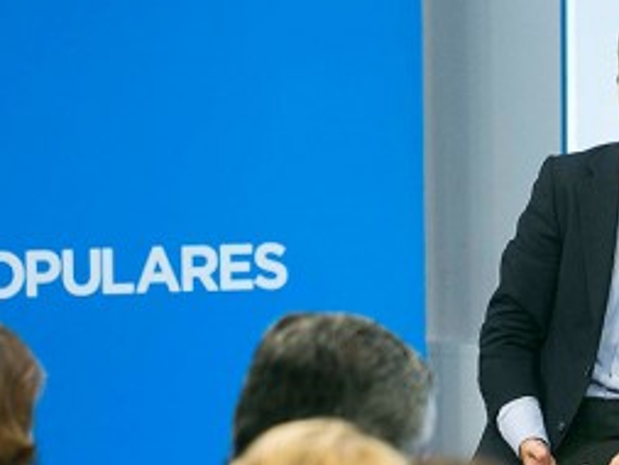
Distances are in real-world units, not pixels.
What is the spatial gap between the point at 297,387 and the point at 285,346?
0.08 meters

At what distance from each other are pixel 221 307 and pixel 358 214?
0.50 meters

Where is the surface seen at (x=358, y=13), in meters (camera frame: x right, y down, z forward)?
(0.13, -0.57, 10.45)

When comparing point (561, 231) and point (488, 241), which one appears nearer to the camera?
point (561, 231)

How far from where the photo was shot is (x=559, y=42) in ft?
38.1

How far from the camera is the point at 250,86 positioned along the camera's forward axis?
10291 millimetres

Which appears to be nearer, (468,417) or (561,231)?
(561,231)

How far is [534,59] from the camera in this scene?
11.6 metres

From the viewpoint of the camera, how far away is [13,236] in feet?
32.4

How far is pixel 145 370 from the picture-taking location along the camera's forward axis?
33.3ft

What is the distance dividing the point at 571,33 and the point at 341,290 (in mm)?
2665

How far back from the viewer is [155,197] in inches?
398

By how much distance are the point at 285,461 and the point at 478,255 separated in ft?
26.1

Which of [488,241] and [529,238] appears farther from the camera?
[488,241]

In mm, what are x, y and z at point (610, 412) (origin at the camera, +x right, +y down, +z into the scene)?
(646, 386, 8617)

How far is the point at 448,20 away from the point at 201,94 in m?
1.69

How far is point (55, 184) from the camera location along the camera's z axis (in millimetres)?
9970

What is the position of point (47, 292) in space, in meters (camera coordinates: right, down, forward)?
(-0.65, 0.15, 9.93)

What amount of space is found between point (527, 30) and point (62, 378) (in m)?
2.29

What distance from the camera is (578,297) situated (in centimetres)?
874

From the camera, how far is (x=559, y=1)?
38.3ft
